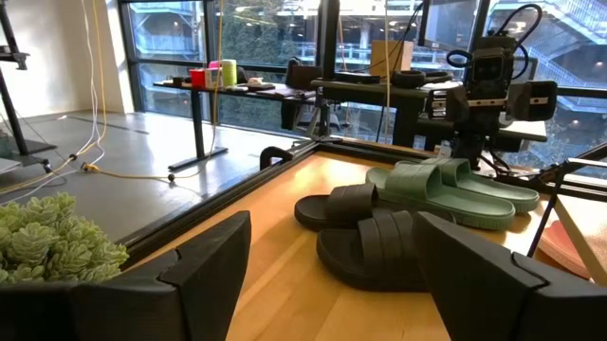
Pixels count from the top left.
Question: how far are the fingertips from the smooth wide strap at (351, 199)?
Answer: Approx. 34.6 centimetres

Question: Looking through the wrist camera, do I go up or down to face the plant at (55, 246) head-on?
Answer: Down

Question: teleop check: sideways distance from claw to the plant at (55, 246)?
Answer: 18.8 centimetres to the left

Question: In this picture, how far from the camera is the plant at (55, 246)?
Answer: Approx. 21.5 centimetres

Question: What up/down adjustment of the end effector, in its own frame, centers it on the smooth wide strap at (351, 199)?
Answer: 13.3 centimetres down

